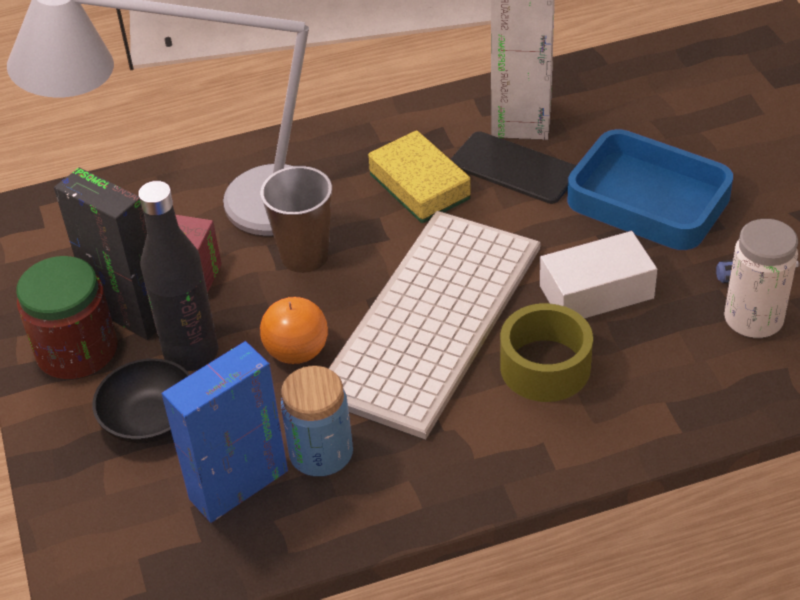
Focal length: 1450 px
[request] Quick question, how long is the jar seen at (66, 317)?
[reply] 0.13 metres.
[request] Please estimate the real-world length of the cup, taking its longest visible dimension.
[reply] 0.12 metres.
[request] camera to the jar seen at (66, 317) distance pls
[reply] 1.48 metres.
[request] How wide is the jar seen at (66, 317), for grasping purposes?
[reply] 0.09 metres.
